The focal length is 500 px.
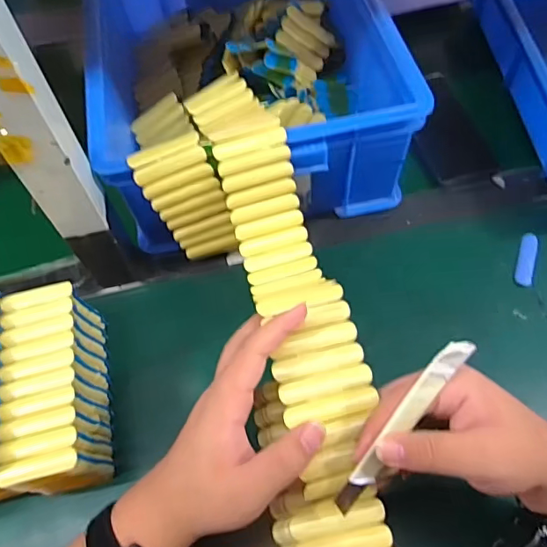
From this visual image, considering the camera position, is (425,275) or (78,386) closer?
(78,386)

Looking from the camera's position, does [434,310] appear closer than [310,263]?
No

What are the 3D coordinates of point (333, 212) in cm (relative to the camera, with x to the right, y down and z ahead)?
(6.7, -6.8, 54.9)

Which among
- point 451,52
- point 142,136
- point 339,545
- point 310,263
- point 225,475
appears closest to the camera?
point 225,475

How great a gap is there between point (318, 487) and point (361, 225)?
307 mm

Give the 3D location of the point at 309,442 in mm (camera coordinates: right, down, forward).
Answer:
(20, 96, 284)

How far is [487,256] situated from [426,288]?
8.0 cm

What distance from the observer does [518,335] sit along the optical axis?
485 millimetres

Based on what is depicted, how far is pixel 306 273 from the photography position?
43.8cm

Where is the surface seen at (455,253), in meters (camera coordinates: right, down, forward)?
(0.191, -0.021, 0.525)

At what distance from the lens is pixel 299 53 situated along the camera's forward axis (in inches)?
21.56

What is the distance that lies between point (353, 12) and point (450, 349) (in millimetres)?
420

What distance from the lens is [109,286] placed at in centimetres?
50.2

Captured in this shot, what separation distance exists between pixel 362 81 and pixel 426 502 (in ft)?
1.402

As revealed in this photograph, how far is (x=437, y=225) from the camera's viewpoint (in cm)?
54.5

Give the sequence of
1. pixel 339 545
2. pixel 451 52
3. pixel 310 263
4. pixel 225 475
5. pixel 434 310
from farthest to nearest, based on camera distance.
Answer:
1. pixel 451 52
2. pixel 434 310
3. pixel 310 263
4. pixel 339 545
5. pixel 225 475

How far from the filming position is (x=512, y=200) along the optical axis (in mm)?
554

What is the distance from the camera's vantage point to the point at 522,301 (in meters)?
0.496

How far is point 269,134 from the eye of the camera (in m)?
0.412

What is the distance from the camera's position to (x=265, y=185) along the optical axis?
436 millimetres

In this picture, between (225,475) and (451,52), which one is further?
(451,52)

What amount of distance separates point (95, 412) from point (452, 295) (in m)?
0.351
